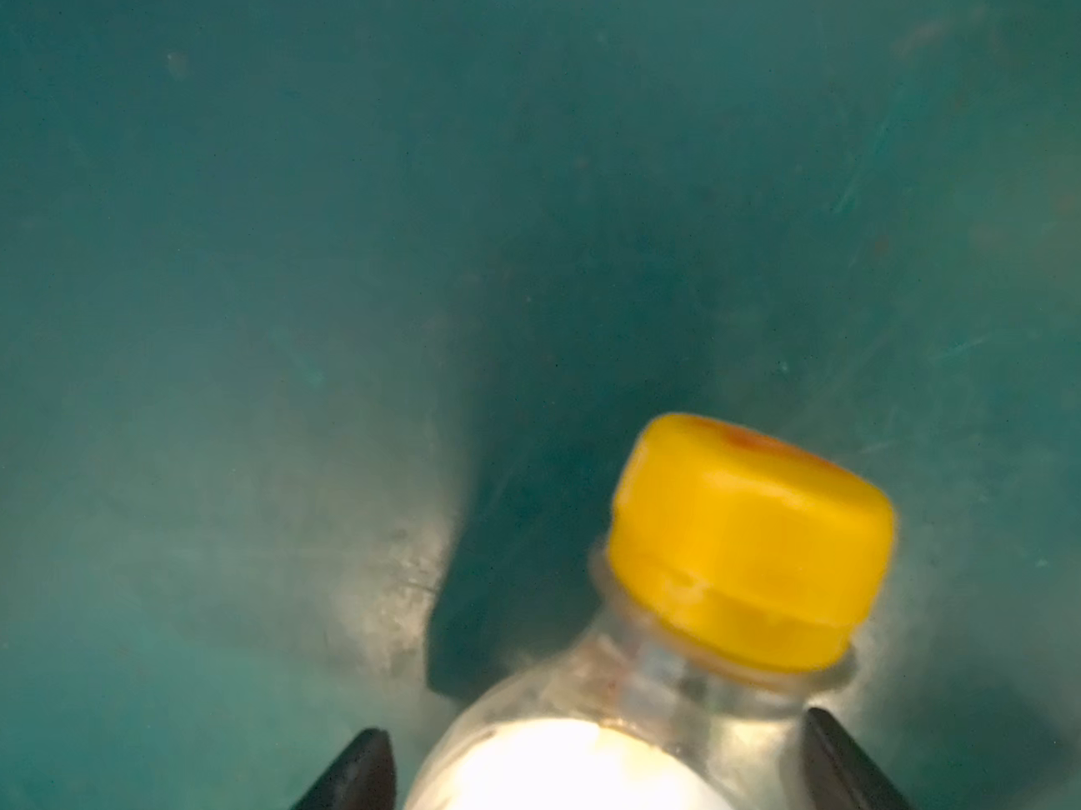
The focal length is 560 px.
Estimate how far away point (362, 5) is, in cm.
8.4
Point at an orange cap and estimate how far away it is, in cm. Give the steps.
Location: (753, 539)
Edge pixels: (616, 490), (872, 600)
Size in the image = sqrt((872 - 616)**2 + (600 - 490)**2) = 279 px
True size ~ 4.1 cm
Distance = focal length * true size / size in the image = 560 * 4.1 / 279 = 8.2 cm
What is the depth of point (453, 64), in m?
0.085
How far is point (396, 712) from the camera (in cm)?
11.1
